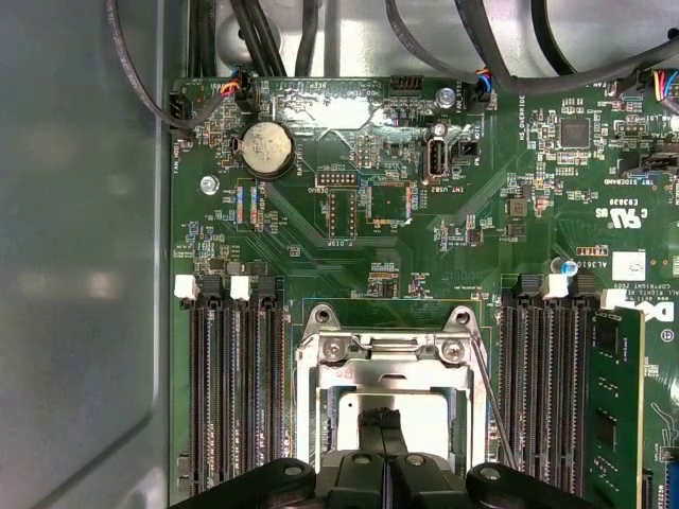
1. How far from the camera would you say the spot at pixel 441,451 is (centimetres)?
16.0 centimetres
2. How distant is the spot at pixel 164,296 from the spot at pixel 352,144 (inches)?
3.8 inches
